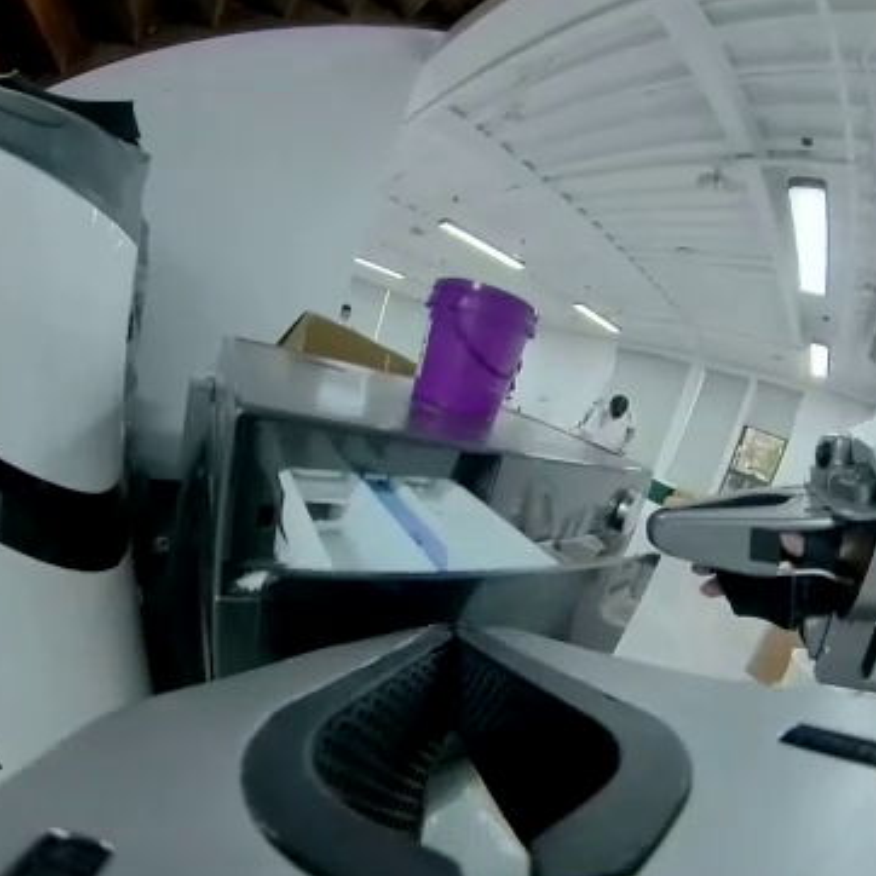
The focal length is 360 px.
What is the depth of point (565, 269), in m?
4.255
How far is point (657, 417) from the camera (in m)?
5.439
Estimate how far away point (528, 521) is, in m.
0.361
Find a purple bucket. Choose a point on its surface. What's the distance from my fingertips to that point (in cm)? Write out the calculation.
Where the fingertips would meet: at (472, 608), depth: about 11.0 cm
Purple bucket: at (482, 325), depth: about 47.3 cm
Ahead = object depth - fingertip depth = 47.3 - 11.0 = 36.3 cm
Right of the fingertips: about 3.9 cm
Down from the fingertips: about -20.8 cm
Total distance = sqrt(ahead^2 + right^2 + down^2) = sqrt(36.3^2 + 3.9^2 + (-20.8)^2) = 42.0 cm
